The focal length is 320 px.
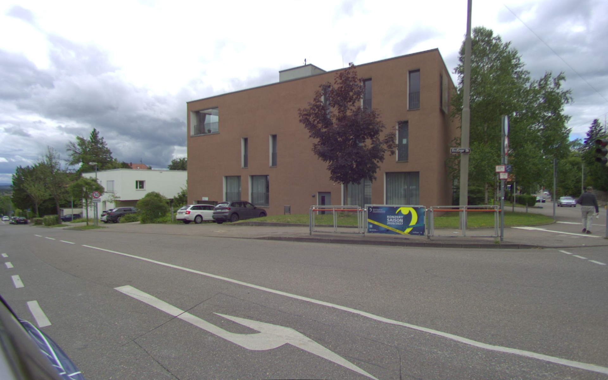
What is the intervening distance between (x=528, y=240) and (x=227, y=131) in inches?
949

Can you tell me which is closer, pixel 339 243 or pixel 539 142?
pixel 339 243

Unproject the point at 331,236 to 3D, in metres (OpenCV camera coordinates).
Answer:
(1.16, 1.67, 11.47)

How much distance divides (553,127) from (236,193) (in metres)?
23.2

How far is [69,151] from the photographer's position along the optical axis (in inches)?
2860

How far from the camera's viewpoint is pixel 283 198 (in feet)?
82.9

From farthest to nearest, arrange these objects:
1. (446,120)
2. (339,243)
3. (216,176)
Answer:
1. (216,176)
2. (446,120)
3. (339,243)

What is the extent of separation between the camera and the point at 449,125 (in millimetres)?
24177

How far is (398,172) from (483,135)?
6.59 metres

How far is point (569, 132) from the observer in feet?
61.9

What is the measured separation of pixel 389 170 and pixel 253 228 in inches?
384

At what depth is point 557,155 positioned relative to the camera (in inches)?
785

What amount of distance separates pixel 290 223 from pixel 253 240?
3.89 m

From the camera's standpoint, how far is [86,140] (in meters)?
73.4

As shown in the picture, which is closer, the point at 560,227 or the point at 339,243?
the point at 339,243

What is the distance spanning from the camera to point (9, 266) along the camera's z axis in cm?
836

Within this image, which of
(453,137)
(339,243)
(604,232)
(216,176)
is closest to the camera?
(339,243)

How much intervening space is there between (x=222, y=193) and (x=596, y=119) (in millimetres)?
97982

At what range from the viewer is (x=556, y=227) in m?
13.1

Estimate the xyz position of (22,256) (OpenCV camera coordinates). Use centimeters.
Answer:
(-892, 213, 1017)

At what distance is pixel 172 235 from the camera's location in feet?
55.6

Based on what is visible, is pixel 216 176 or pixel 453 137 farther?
pixel 216 176

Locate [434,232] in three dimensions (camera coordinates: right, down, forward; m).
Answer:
(4.22, 1.33, 9.85)
